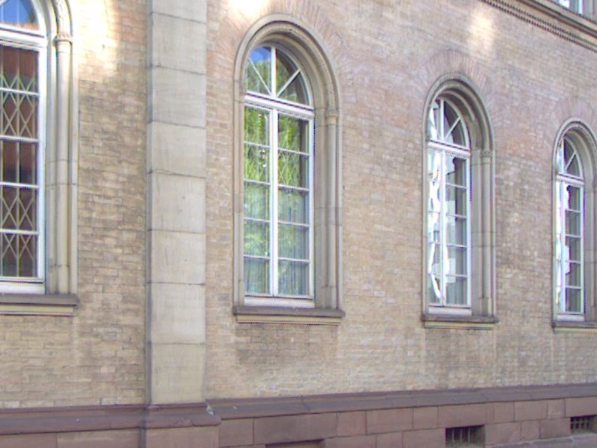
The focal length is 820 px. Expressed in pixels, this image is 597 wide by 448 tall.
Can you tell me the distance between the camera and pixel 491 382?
436 inches

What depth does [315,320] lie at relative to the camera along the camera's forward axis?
8685mm

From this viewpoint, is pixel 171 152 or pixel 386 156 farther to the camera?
pixel 386 156

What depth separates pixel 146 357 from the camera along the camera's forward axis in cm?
670

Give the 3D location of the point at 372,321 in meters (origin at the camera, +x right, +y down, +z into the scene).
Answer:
(0.79, 1.04, 9.37)

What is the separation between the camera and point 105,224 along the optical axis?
669 centimetres

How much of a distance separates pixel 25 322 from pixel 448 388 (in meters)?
5.78

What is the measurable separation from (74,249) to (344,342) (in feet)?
11.7

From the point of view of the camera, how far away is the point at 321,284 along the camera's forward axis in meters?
8.90

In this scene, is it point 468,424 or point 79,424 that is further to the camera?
point 468,424

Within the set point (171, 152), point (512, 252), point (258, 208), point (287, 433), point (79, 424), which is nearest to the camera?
point (79, 424)

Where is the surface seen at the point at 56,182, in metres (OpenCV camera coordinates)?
(-1.91, -0.34, 6.41)

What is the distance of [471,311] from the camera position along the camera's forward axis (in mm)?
10807

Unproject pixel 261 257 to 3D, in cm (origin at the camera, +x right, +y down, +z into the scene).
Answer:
(-39, 33, 859)

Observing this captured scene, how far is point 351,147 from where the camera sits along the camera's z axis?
30.8ft

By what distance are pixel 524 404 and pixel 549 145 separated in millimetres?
3540

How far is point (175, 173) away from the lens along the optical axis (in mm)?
7039

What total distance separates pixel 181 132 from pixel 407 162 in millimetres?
3724

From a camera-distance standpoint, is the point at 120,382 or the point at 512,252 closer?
the point at 120,382

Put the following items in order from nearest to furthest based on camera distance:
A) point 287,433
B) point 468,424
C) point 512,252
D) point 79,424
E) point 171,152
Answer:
point 79,424 → point 171,152 → point 287,433 → point 468,424 → point 512,252

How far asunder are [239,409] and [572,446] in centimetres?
598

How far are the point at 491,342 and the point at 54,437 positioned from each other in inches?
263

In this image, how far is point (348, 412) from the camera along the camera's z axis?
883cm
